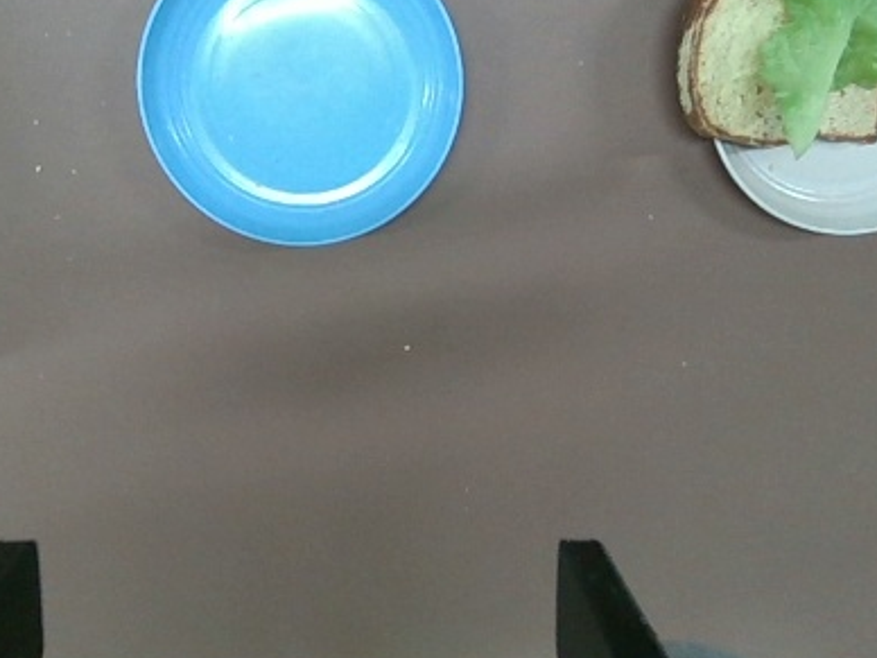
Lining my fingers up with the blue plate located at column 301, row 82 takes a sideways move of 2.6 centimetres left.
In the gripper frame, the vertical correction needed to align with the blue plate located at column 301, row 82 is 11.9 centimetres up.
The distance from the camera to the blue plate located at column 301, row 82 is 55.3 centimetres.
